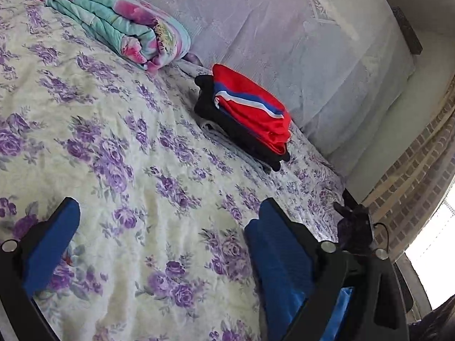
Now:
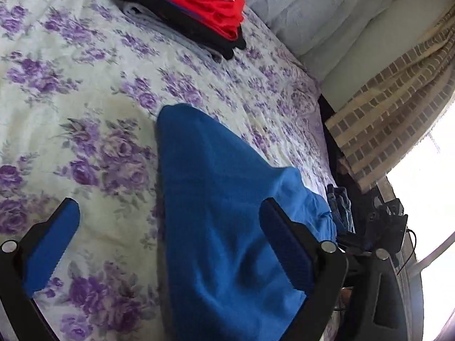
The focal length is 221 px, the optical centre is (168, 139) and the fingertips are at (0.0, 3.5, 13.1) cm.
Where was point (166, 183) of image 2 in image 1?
[261, 271]
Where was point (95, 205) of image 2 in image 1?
[227, 286]
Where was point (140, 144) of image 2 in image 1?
[242, 246]
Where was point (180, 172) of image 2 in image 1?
[272, 264]
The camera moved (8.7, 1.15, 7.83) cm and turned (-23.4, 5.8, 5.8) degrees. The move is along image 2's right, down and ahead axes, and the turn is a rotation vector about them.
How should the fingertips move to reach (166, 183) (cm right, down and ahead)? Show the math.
In image 1: (261, 271)
Lens distortion: too large to triangulate
Depth ≈ 14.8 cm
Right of the camera = (x - centre x) * depth / focal length = (166 - 168) * 14.8 / 221 = -0.1 cm
Down from the camera = (y - centre y) * depth / focal length = (183 - 139) * 14.8 / 221 = 2.9 cm
From the fingertips = (right, down, depth) - fingertips = (-0.1, 2.9, 14.8) - (0.0, 3.5, 13.1) = (-0.1, -0.6, 1.7) cm
Between the fingers? no
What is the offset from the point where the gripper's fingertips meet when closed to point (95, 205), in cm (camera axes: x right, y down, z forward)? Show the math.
In image 1: (227, 286)
Lens distortion: too large to triangulate
Depth ≈ 12.3 cm
Right of the camera ≈ -4.4 cm
Down from the camera ≈ 4.0 cm
From the fingertips = (right, down, depth) - fingertips = (-4.4, 4.0, 12.3) - (0.0, 3.5, 13.1) = (-4.4, 0.5, -0.8) cm
Between the fingers? maybe
